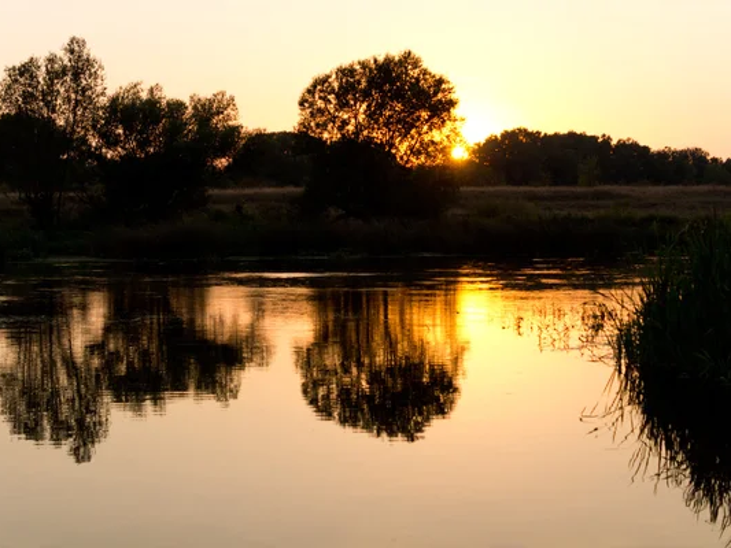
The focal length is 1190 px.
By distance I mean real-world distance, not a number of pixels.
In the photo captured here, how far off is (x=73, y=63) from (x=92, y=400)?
167 ft

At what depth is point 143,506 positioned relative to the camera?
10.8 metres

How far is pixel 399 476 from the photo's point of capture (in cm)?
1182

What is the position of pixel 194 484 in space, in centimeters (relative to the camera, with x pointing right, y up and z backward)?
(-166, -204, -1158)

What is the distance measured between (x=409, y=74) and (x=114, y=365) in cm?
5068

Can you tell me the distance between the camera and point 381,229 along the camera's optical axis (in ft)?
187

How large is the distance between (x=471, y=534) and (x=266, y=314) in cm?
1885

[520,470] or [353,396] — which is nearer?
[520,470]

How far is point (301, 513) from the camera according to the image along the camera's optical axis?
34.4ft

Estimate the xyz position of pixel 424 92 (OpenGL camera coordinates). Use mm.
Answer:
(3336, 10280, -67603)

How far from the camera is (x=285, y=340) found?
76.2 ft

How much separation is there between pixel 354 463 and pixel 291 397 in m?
4.22

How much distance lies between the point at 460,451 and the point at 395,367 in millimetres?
6228

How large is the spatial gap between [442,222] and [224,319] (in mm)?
33347

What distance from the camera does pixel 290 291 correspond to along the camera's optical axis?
3576 centimetres

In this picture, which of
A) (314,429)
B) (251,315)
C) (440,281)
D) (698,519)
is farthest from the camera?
(440,281)

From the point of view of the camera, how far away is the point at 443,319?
26.8 metres

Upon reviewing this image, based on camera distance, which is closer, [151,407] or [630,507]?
[630,507]

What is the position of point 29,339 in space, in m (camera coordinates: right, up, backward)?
(-6.55, -1.27, -23.23)

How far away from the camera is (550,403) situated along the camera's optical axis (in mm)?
15934

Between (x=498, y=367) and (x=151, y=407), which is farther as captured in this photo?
(x=498, y=367)

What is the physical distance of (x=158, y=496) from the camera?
11089mm

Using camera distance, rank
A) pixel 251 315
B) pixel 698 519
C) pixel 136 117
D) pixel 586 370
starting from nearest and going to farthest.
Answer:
pixel 698 519 → pixel 586 370 → pixel 251 315 → pixel 136 117
